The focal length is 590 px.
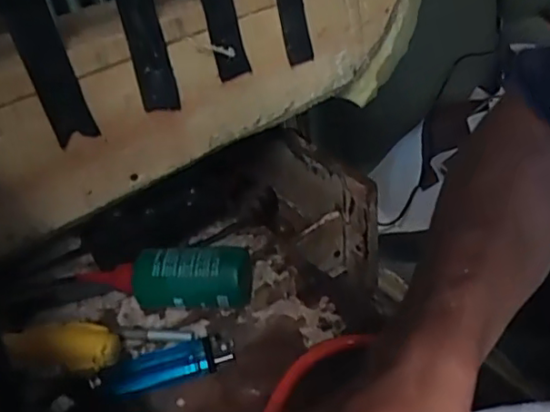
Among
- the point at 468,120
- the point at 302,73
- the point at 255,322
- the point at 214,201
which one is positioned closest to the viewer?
the point at 255,322

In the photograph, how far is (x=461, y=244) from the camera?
27.3 cm

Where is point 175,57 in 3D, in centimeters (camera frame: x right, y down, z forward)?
(-7.6, -11.5, 45.8)

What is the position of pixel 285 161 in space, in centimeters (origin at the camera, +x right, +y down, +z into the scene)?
(1.1, -4.7, 60.8)

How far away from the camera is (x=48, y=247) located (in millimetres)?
442

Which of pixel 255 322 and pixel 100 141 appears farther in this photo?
pixel 100 141

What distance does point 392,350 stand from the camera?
1.182 feet

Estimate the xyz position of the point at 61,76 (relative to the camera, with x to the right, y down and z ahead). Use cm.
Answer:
(-14.7, -8.9, 41.1)

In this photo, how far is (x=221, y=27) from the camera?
18.61 inches

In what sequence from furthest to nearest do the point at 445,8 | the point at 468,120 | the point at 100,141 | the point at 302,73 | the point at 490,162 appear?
the point at 445,8, the point at 468,120, the point at 302,73, the point at 100,141, the point at 490,162

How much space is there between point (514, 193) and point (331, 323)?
5.88 inches

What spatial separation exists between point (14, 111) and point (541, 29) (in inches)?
36.98

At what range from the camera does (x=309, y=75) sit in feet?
1.808

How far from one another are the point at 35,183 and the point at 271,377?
219 mm

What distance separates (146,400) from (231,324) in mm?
72

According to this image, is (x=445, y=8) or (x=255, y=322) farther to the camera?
(x=445, y=8)

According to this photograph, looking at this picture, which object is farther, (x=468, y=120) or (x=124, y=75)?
(x=468, y=120)

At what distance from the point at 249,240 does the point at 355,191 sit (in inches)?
5.05

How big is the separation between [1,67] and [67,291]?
0.523ft

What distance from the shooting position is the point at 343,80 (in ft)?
1.910

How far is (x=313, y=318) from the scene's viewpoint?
1.292 ft

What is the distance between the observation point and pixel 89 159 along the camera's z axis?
0.446 meters

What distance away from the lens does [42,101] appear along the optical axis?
0.408 meters
